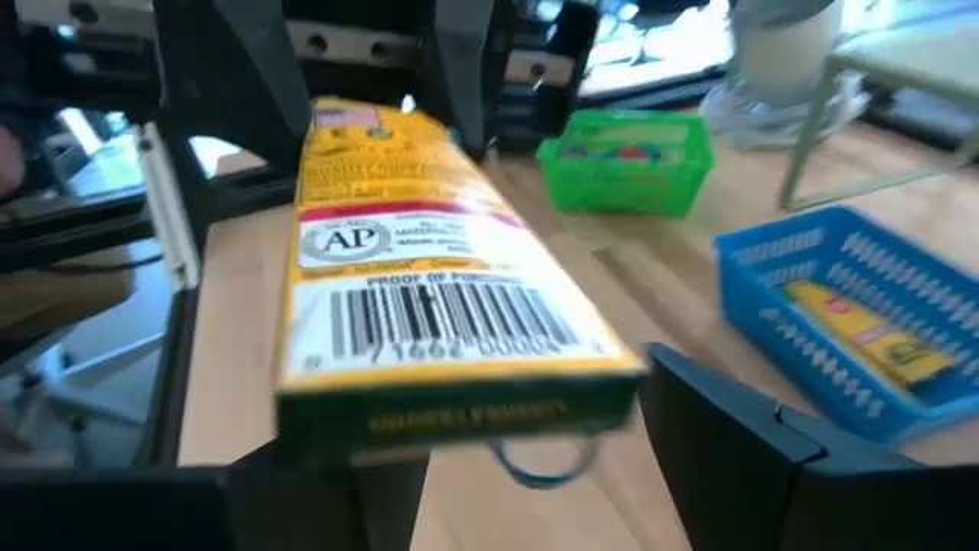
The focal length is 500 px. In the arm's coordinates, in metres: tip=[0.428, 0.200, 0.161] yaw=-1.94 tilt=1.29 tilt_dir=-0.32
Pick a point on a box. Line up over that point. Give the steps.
Box: at (450, 345)
Going straight down, the gripper lands: below the picture
Offset right in the picture ≈ -0.009 m
Offset up in the picture ≈ -0.041 m, after correcting for the viewing angle (in raw pixels, the point is above the landing spot)
Picture right, in the arm's axes = (cos(yaw), sin(yaw)) = (cos(-1.94), sin(-1.94)) = (-0.361, -0.933)
Picture up, in the arm's axes = (-sin(yaw), cos(yaw)) = (0.933, -0.361)
Move = offset right * picture right + offset up * picture up = -0.009 * (-0.361, -0.933) + (-0.041) * (0.933, -0.361) = (-0.035, 0.023) m
New position = tip + move = (0.428, 0.200) + (-0.035, 0.023) = (0.393, 0.223) m
Length of the move = sqrt((-0.035)^2 + 0.023^2) = 0.042 m
Lined up before moving (within 0.02 m)? 0.042 >= 0.02, so no
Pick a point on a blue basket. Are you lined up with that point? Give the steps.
Blue basket: at (828, 247)
Going straight down, the gripper lands: below the picture
Offset right in the picture ≈ 0.206 m
Offset up in the picture ≈ 0.220 m
Picture right, in the arm's axes = (cos(yaw), sin(yaw)) = (cos(-1.94), sin(-1.94)) = (-0.361, -0.933)
Picture up, in the arm's axes = (-sin(yaw), cos(yaw)) = (0.933, -0.361)
Move = offset right * picture right + offset up * picture up = 0.206 * (-0.361, -0.933) + 0.220 * (0.933, -0.361) = (0.131, -0.272) m
New position = tip + move = (0.428, 0.200) + (0.131, -0.272) = (0.559, -0.072) m
Length of the move = sqrt(0.131^2 + (-0.272)^2) = 0.302 m
Lined up (within 0.02 m)? 0.302 >= 0.02, so no
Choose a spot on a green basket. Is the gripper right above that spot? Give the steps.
Green basket: at (592, 184)
Going straight down, the gripper lands: below the picture
Offset right in the picture ≈ 0.054 m
Offset up in the picture ≈ 0.336 m
Picture right, in the arm's axes = (cos(yaw), sin(yaw)) = (cos(-1.94), sin(-1.94)) = (-0.361, -0.933)
Picture up, in the arm's axes = (-sin(yaw), cos(yaw)) = (0.933, -0.361)
Move = offset right * picture right + offset up * picture up = 0.054 * (-0.361, -0.933) + 0.336 * (0.933, -0.361) = (0.294, -0.172) m
New position = tip + move = (0.428, 0.200) + (0.294, -0.172) = (0.722, 0.028) m
Length of the move = sqrt(0.294^2 + (-0.172)^2) = 0.341 m
Lined up (within 0.02 m)? 0.341 >= 0.02, so no
